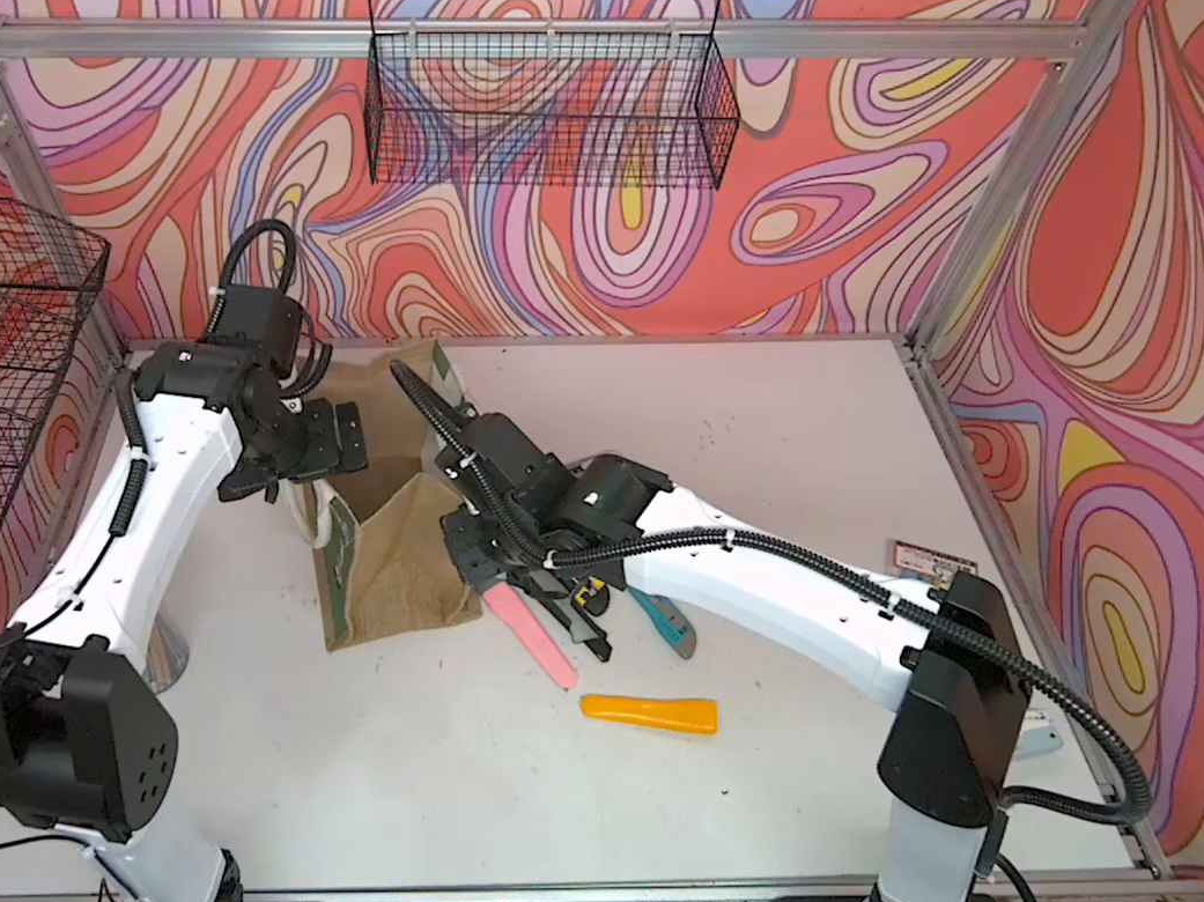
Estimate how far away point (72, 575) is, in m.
0.475
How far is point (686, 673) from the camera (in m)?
0.919
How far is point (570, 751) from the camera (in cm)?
86.1
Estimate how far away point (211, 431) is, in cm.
54.6
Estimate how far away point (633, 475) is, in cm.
58.0
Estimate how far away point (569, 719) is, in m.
0.888
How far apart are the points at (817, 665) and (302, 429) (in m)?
0.441
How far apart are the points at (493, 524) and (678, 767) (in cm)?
41.1
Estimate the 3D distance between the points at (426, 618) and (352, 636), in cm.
8.2
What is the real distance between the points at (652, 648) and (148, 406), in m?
0.612
